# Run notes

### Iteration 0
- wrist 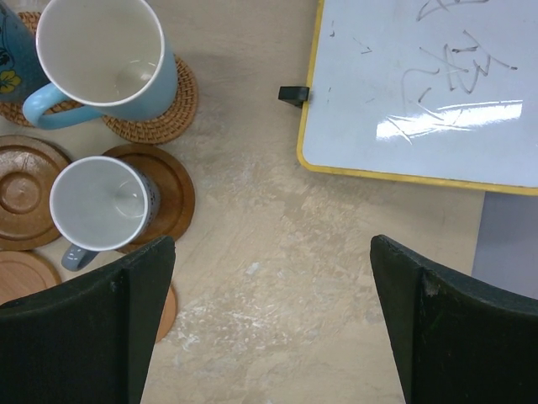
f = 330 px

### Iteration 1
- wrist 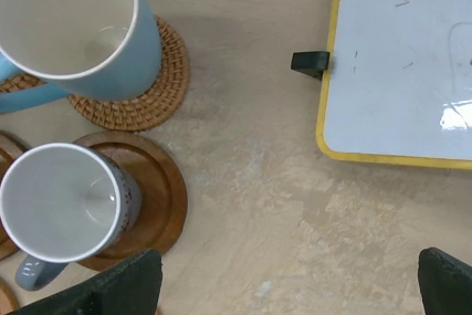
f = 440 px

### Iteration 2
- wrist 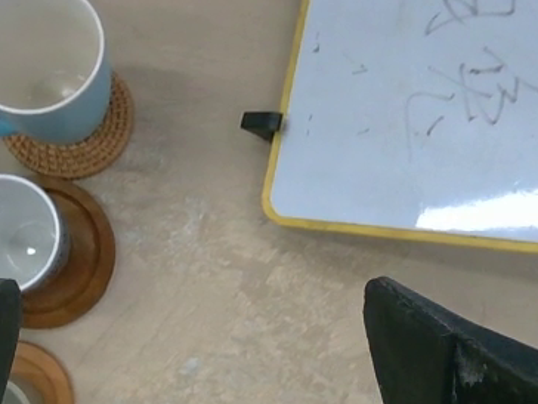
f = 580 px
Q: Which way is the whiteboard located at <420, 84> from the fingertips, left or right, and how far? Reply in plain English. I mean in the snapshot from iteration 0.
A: Lining my fingers up with the whiteboard located at <420, 84> takes a sideways move of 0.12 m right.
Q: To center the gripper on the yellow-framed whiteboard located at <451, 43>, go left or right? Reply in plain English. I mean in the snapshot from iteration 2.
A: Aligning the TCP with the yellow-framed whiteboard located at <451, 43> requires a shift to the right.
